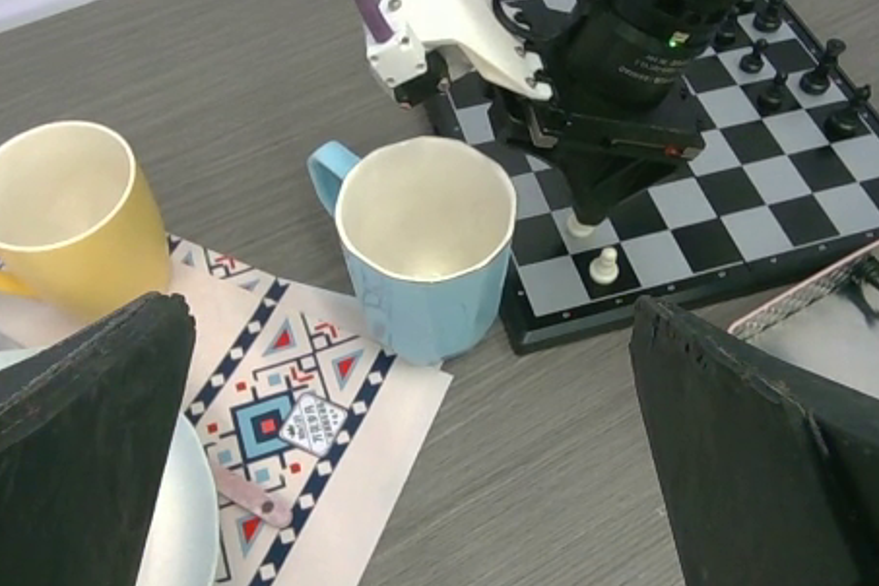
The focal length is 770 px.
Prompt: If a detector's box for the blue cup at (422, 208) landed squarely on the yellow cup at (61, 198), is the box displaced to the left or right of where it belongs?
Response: left

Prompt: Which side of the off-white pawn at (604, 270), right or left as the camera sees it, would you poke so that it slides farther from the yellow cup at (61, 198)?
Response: left

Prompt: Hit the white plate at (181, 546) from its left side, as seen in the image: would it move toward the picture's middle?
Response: yes

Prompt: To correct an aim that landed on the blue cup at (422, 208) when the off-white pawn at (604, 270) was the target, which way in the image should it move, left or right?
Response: right

